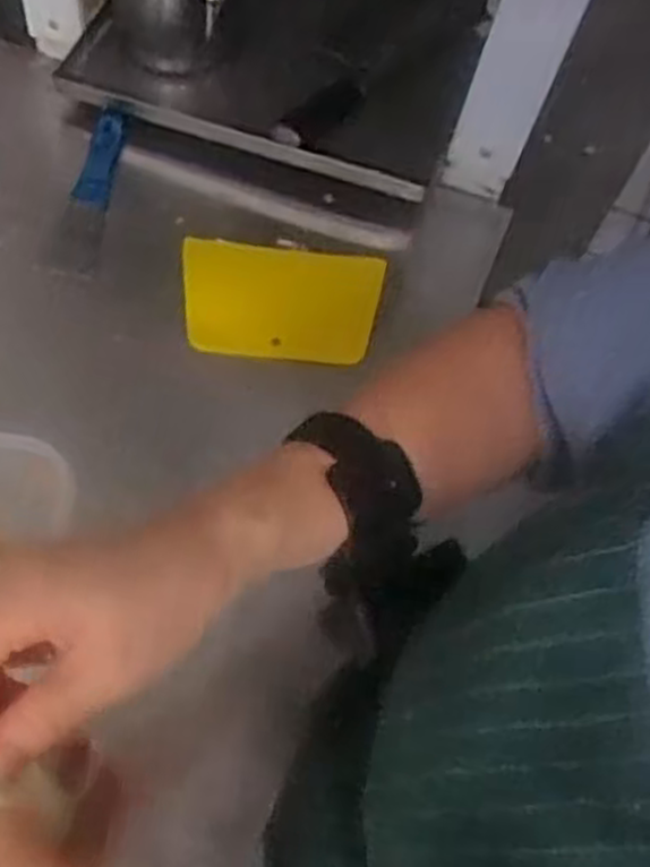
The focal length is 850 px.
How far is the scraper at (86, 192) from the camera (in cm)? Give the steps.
Endpoints: (110, 106), (68, 272)
True span ~ 14.7 cm
Apparent span = sqrt((110 - 68)**2 + (272 - 106)**2) = 171 px
Depth = focal length * true span / apparent span = 850 * 14.7 / 171 = 73.1 cm
